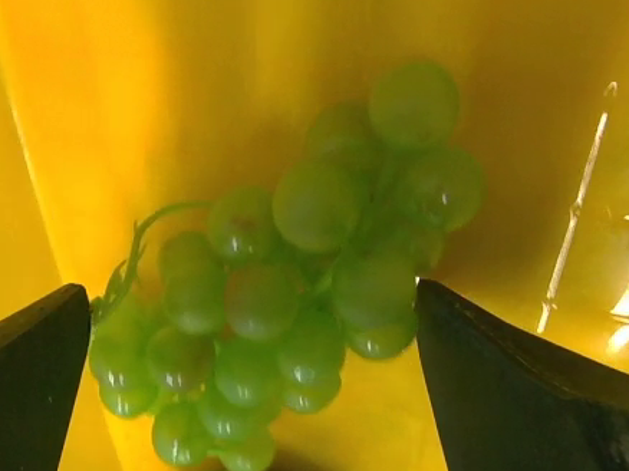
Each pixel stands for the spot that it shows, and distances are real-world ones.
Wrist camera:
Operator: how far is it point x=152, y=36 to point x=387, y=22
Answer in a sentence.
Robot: The vector from point x=152, y=36 to point x=387, y=22 has a length of 2.3 in.
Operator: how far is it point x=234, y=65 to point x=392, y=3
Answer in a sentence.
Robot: The vector from point x=234, y=65 to point x=392, y=3 has a length of 1.6 in.
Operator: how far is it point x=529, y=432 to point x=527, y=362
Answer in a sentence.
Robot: The vector from point x=529, y=432 to point x=527, y=362 has a length of 0.4 in.
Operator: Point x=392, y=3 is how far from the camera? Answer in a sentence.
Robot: The z-distance from the camera to point x=392, y=3 is 4.5 in.
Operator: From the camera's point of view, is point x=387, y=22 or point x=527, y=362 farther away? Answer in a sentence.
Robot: For point x=527, y=362 versus point x=387, y=22, the deeper object is point x=387, y=22.
